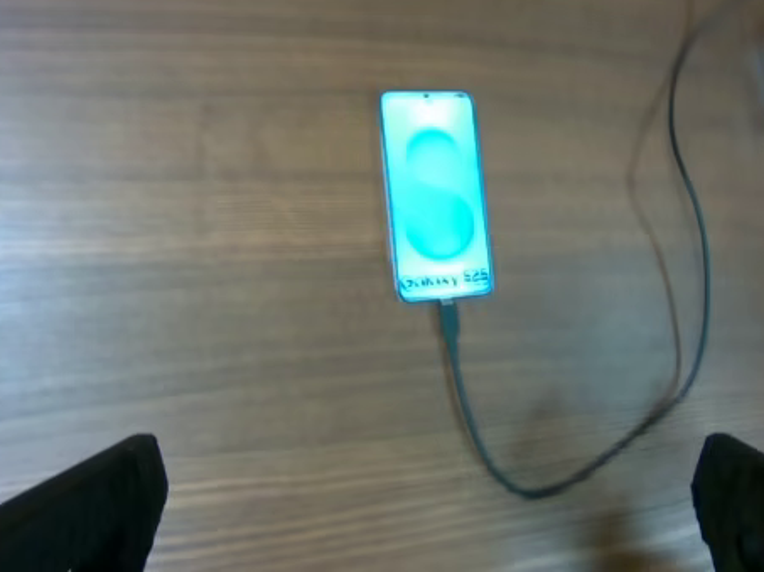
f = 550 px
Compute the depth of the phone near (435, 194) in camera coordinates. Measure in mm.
383 millimeters
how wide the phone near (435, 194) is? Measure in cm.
7.0 centimeters
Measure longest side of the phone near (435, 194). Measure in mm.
148 millimeters
